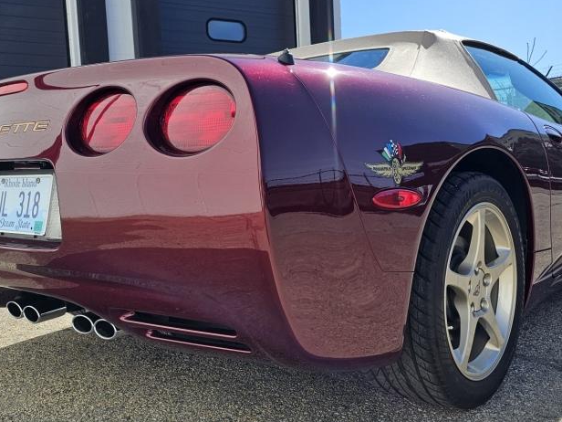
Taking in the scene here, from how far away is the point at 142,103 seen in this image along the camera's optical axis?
61.3 inches

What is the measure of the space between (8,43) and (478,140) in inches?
247

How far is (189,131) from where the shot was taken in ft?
4.90

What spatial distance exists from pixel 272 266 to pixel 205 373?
3.19 ft

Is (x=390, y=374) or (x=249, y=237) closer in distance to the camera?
(x=249, y=237)

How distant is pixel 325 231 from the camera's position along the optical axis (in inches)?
55.4

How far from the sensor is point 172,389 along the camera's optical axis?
2.06 meters

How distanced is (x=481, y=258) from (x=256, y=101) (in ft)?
3.04

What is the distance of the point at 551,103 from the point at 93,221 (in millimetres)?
2178

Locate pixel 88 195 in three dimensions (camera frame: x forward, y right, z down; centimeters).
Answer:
(160, -47, -4)

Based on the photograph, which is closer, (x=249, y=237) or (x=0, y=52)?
(x=249, y=237)

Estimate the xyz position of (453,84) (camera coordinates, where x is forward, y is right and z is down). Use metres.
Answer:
(2.25, 0.61, -0.44)

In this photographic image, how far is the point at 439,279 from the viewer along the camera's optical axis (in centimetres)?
164

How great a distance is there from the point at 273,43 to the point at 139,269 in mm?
7183

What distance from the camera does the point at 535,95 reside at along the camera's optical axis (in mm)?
2766

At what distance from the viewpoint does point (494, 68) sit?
8.49 feet

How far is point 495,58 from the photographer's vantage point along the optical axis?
2692 mm

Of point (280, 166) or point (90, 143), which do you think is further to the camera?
point (90, 143)

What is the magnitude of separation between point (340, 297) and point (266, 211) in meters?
0.28

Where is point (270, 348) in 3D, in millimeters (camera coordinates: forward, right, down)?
(1421, -23, 302)

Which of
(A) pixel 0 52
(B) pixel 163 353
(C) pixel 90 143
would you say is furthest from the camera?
(A) pixel 0 52

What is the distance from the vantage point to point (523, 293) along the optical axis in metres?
2.10

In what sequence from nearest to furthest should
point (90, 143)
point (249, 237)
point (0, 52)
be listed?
point (249, 237), point (90, 143), point (0, 52)
